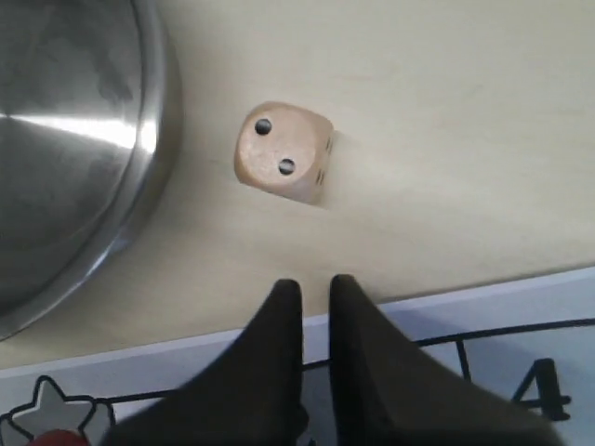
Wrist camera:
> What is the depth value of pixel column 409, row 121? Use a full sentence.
The camera depth at pixel column 409, row 121 is 17.5 centimetres.
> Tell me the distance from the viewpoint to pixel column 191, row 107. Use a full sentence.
Relative to the camera, pixel column 191, row 107 sits at a depth of 18.9 centimetres.
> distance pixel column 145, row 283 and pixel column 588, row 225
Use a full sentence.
Going straight from pixel column 145, row 283 to pixel column 588, row 225 covers 16.8 centimetres.
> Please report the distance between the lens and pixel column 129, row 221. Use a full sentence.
The z-distance from the camera to pixel column 129, row 221 is 14.7 centimetres.
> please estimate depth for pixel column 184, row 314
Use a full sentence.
The distance from the camera to pixel column 184, row 314 comes out to 18.4 centimetres.
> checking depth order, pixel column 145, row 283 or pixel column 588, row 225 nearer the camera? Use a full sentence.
From the camera's viewpoint, the closer of pixel column 145, row 283 and pixel column 588, row 225 is pixel column 588, row 225.
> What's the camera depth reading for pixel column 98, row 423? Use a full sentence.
The picture puts pixel column 98, row 423 at a depth of 18.7 centimetres.
